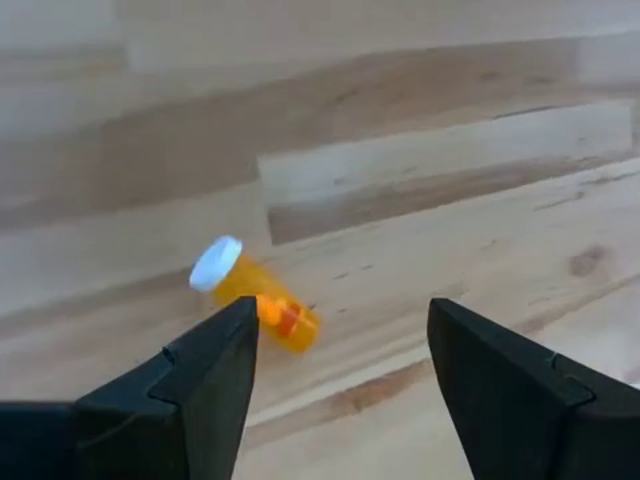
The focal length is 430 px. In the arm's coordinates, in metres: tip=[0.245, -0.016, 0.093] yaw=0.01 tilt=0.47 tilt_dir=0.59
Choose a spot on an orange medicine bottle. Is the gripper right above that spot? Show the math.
Orange medicine bottle: at (227, 274)
Where the gripper would land: (246, 263)
Gap right in the picture: about -0.010 m
Gap up in the picture: about -0.004 m
Picture right, in the arm's axes = (cos(yaw), sin(yaw)) = (cos(0.01), sin(0.01)) = (1.000, 0.010)
Picture up, in the arm's axes = (-sin(yaw), cos(yaw)) = (-0.010, 1.000)
Move = gap right * picture right + gap up * picture up = -0.010 * (1.000, 0.010) + (-0.004) * (-0.010, 1.000) = (-0.010, -0.004) m
Target = tip + move = (0.245, -0.016) + (-0.010, -0.004) = (0.235, -0.020) m
Distance to move = sqrt((-0.010)^2 + (-0.004)^2) = 0.011 m
Lined up (within 0.02 m)? 0.011 < 0.02, so yes
